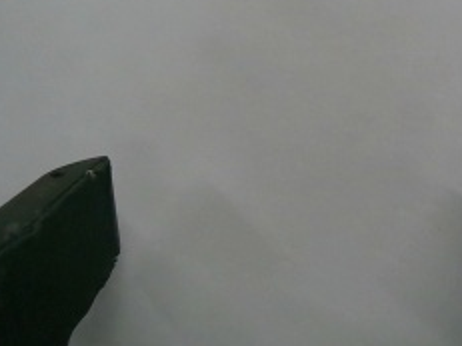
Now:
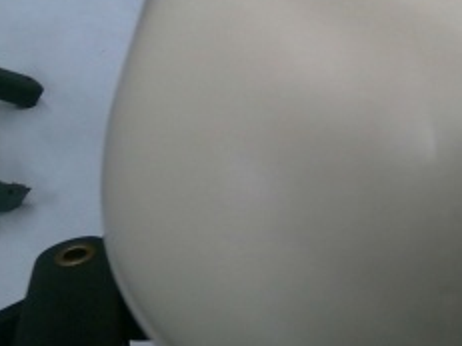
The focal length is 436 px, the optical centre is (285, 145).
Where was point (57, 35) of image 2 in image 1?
out of view
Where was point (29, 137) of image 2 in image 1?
out of view
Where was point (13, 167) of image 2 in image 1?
out of view
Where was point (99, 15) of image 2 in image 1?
out of view
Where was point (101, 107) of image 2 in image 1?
out of view
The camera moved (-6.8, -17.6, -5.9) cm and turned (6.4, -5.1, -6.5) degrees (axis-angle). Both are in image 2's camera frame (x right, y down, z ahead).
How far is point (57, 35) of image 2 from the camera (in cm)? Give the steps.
Match in image 1: out of view, so can't triangulate
Depth ≈ 36.2 cm
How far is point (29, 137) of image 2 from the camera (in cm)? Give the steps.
Match in image 1: out of view, so can't triangulate
Depth ≈ 30.7 cm
